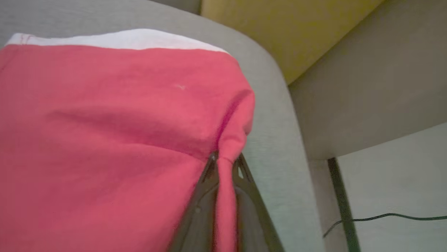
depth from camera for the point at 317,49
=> 0.406 m, roughly.
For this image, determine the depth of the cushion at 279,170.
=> 0.192 m, roughly.
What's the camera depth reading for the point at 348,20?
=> About 0.346 m.
